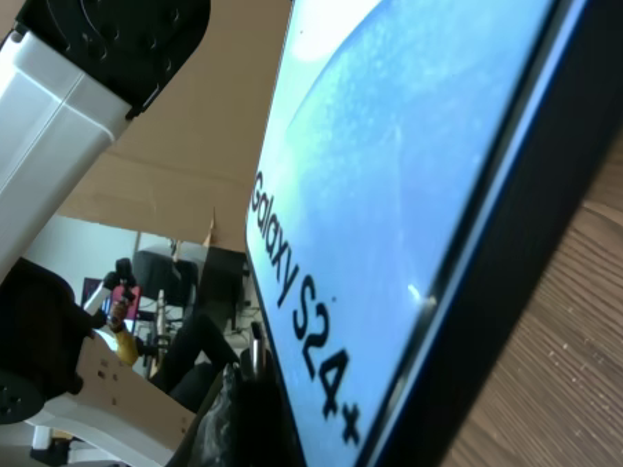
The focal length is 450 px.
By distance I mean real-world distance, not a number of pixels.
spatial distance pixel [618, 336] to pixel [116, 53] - 29.4 centimetres
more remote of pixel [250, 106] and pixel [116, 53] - pixel [250, 106]
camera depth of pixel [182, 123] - 85.8 centimetres
